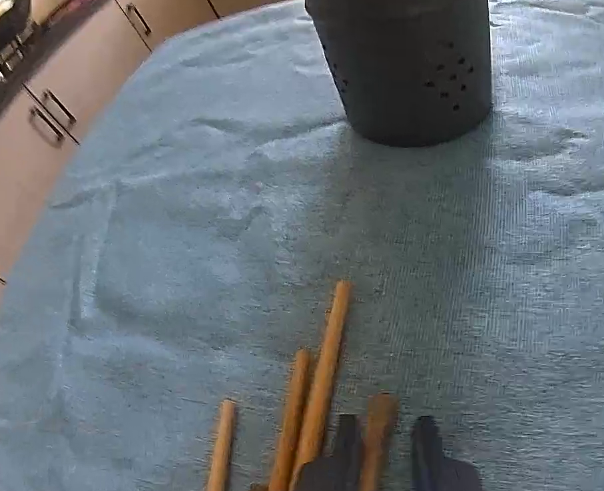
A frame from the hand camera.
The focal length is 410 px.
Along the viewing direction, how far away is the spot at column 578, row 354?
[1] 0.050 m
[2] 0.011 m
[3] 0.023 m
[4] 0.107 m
[4]

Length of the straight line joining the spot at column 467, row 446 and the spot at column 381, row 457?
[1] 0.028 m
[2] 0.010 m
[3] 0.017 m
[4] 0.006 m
[1]

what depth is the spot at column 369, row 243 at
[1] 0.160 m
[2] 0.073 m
[1]

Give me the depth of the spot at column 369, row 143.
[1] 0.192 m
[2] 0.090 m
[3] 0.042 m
[1]

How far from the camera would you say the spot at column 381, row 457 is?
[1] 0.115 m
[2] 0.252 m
[1]

